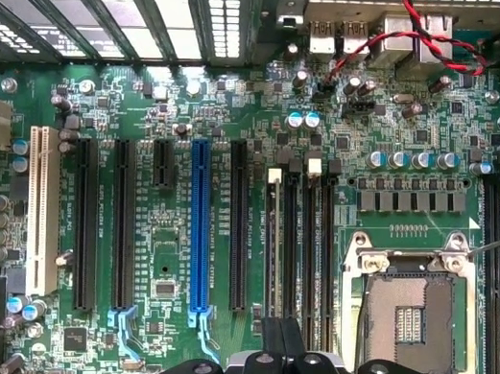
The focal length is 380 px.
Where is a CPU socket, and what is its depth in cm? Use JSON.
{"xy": [411, 311], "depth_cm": 21.0}
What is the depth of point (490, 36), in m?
0.207
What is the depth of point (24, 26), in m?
0.167
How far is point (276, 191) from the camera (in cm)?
20.6
